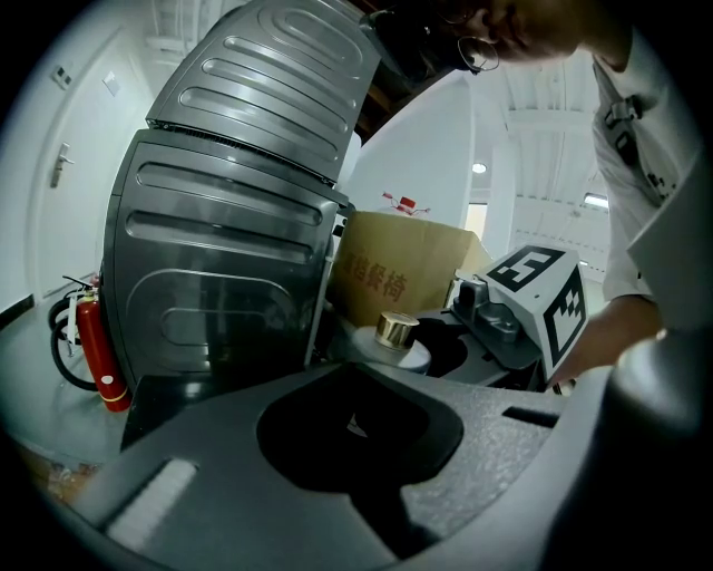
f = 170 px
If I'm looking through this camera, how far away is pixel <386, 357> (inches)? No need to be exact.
4in.
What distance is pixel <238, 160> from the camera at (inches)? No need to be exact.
10in.
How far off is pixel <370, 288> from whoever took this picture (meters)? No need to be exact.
0.62m.
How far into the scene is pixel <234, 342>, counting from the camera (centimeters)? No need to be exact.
34cm.
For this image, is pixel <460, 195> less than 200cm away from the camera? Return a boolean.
True
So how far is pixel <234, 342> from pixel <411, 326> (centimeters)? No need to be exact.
41cm.
